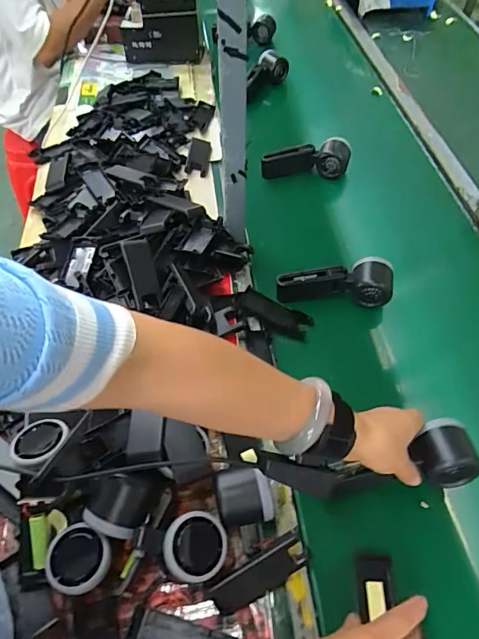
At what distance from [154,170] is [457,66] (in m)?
0.820

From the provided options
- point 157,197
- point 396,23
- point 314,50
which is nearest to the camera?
point 157,197

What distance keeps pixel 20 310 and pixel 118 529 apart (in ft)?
0.890

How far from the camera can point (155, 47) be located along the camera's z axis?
1031 millimetres

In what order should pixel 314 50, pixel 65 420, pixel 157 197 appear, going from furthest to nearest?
pixel 314 50, pixel 157 197, pixel 65 420

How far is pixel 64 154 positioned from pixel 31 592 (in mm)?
712

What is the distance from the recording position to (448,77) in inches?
42.26

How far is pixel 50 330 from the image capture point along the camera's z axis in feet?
0.768

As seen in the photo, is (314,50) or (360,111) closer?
(360,111)

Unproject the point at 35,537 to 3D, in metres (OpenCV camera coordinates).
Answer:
(-0.199, 0.213, 0.429)

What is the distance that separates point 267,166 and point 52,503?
2.085ft

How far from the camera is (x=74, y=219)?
684 millimetres

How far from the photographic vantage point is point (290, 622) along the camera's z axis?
1.377 feet

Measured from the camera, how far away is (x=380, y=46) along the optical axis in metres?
1.146

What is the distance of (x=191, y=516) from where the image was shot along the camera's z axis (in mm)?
413

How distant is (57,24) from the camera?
1066 mm

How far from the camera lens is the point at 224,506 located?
436 mm

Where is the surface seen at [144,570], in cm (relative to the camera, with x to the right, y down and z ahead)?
(-9.6, 25.2, 44.1)

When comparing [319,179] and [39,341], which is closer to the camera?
[39,341]

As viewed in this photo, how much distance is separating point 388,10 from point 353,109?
0.261 meters

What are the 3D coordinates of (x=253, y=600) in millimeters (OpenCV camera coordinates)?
(14, 275, 431)

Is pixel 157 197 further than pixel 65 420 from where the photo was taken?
Yes

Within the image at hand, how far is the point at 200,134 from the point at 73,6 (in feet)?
2.288
